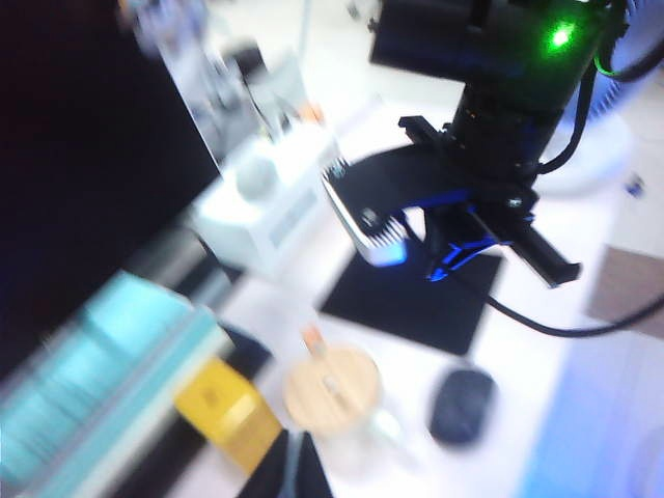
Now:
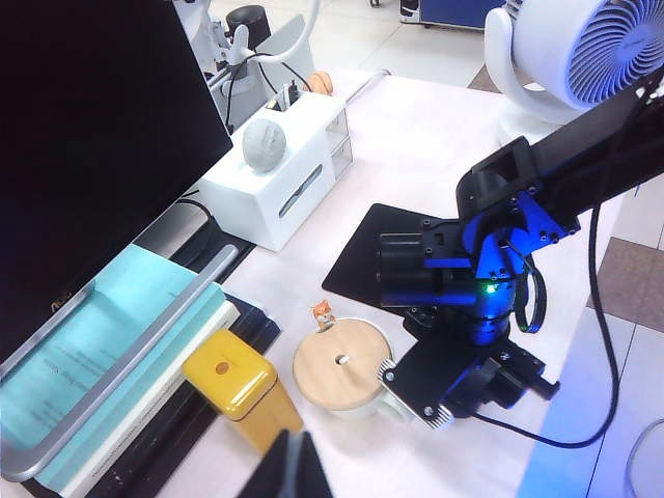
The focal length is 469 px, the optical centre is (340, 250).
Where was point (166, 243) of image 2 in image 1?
[156, 267]
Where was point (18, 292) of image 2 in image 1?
[8, 324]
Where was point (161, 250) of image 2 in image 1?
[151, 274]
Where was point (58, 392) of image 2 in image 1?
[49, 422]
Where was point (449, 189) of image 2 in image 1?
hidden
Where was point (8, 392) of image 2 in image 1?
[4, 424]
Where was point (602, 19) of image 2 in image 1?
hidden
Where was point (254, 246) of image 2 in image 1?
[247, 271]
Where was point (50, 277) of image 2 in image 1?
[40, 309]
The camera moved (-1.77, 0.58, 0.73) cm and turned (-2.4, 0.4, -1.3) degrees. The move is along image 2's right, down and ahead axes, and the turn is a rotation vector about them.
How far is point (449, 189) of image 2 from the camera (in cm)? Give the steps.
In image 1: hidden, so can't triangulate
Depth ≈ 74.4 cm
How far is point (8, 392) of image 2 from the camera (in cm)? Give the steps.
In image 1: (4, 424)
Lens distortion: small
With the camera's turn undone = (4, 424) rotated by (2.4, -0.4, 1.3) degrees = (0, 395)
Parallax in x = 0 - 8 = -8 px, too small to triangulate
Depth ≈ 50.6 cm
